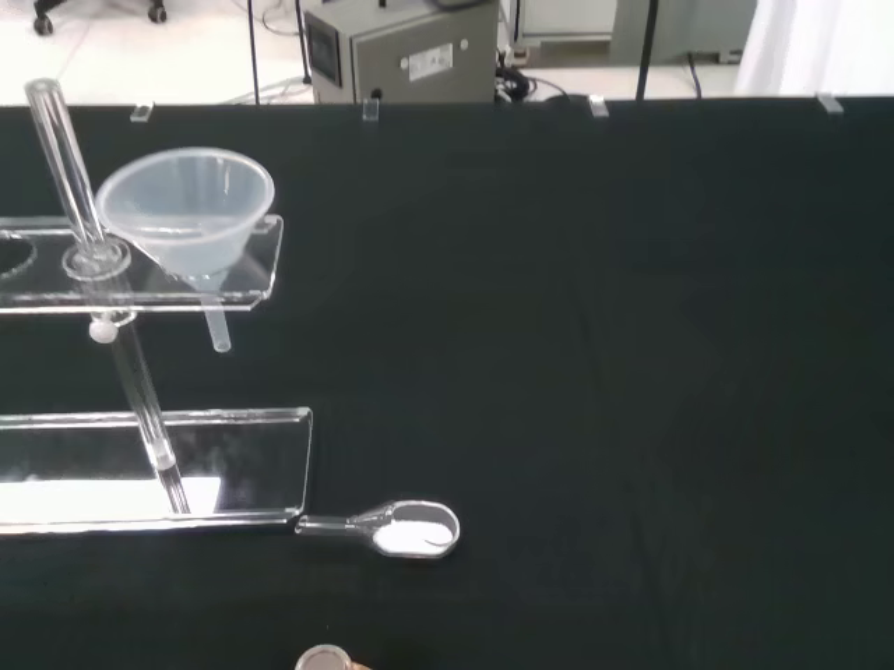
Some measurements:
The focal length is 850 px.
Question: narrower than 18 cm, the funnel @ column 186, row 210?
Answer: yes

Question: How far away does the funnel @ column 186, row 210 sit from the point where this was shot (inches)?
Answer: 18.9 in

